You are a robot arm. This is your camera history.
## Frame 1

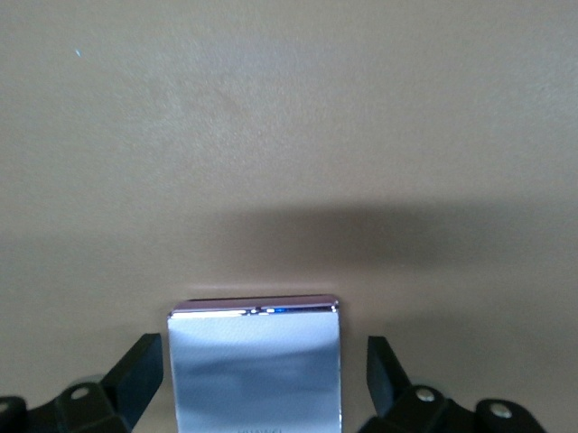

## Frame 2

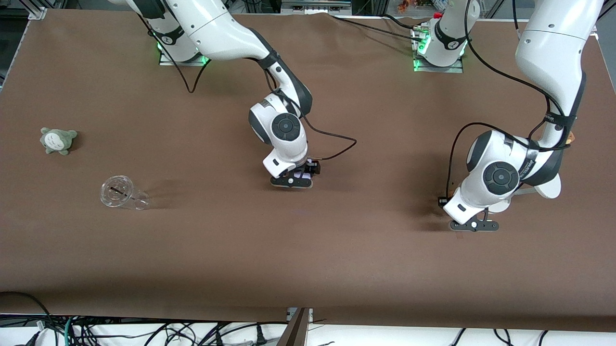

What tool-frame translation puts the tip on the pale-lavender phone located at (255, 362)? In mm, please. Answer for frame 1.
left 5 mm; down 3 mm; back 10 mm
